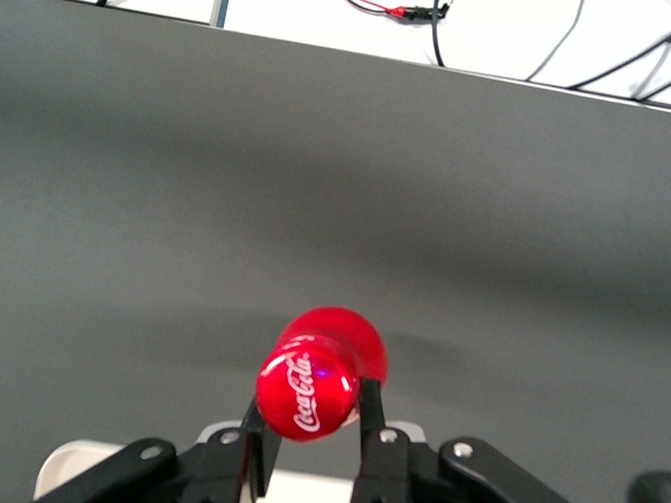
Which object lies further away from the lens, the coke bottle at column 314, row 384 or the spot at column 383, row 104?
the spot at column 383, row 104

What's the distance from my viewpoint to the spot at column 129, row 108? No need to be exact. Write numbers in words.
forty-two centimetres

If you measured straight from the coke bottle at column 314, row 384 to the table at column 314, row 176 with a ruler, what would you get? No need to be exact. Write numbers in words.
thirty-two centimetres

please estimate depth for the table at column 314, row 176
No need to be exact. Write numbers in words.
forty-one centimetres

Can you tell how far the spot at column 311, row 77 is from the camera? No need to be exact. Write numbers in words.
forty-two centimetres

Depth reading at the spot at column 192, row 134? No need to be exact. Write numbers in words.
forty-two centimetres

